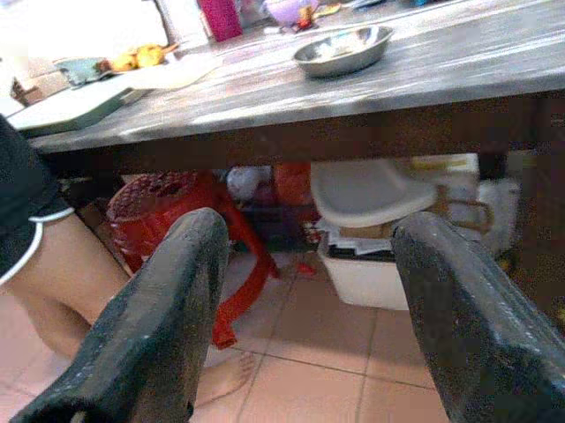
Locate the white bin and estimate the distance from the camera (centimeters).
(x=369, y=280), 86.4 cm
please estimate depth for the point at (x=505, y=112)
about 33.8 cm
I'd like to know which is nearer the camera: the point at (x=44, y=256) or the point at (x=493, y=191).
the point at (x=44, y=256)
